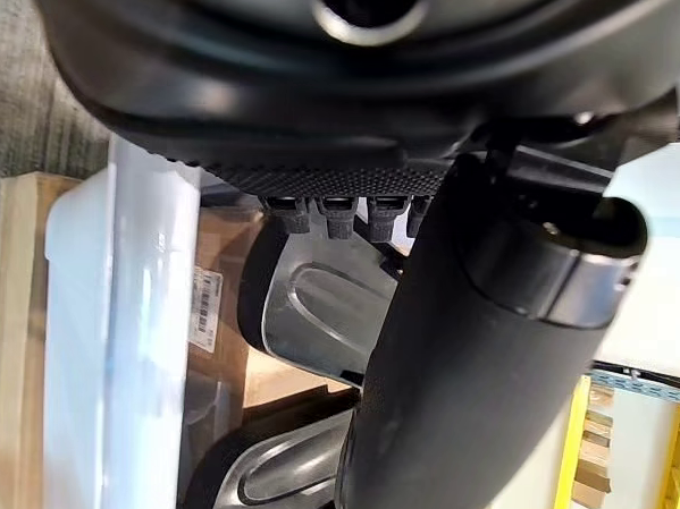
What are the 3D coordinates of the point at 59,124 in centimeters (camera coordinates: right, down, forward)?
(-38.3, -17.8, 50.1)

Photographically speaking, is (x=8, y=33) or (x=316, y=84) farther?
(x=8, y=33)

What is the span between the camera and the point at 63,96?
502 mm

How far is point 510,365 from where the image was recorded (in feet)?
0.191

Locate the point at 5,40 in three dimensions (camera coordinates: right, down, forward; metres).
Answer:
(-0.419, -0.269, 0.453)

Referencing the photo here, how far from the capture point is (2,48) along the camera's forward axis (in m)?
0.453

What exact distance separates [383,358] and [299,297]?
0.640ft

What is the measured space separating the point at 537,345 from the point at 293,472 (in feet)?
0.877

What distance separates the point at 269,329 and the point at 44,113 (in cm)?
47.8

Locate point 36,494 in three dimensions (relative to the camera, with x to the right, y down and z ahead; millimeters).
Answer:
(-321, 256, 371)

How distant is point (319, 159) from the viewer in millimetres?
65

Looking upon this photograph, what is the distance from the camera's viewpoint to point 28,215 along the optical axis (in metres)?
0.418

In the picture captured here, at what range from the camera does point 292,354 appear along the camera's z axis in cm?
26.6

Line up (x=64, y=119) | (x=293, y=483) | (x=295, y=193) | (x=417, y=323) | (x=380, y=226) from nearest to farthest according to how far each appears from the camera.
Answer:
(x=417, y=323)
(x=295, y=193)
(x=380, y=226)
(x=293, y=483)
(x=64, y=119)

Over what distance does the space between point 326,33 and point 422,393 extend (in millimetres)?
62

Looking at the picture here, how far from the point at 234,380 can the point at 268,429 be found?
48 mm

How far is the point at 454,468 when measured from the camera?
7.0 centimetres

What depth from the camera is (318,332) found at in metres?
0.274

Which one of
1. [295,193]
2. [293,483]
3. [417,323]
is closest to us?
[417,323]

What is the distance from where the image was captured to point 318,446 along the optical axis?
27.9 cm

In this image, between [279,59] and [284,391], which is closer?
[279,59]

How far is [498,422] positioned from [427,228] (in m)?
0.040
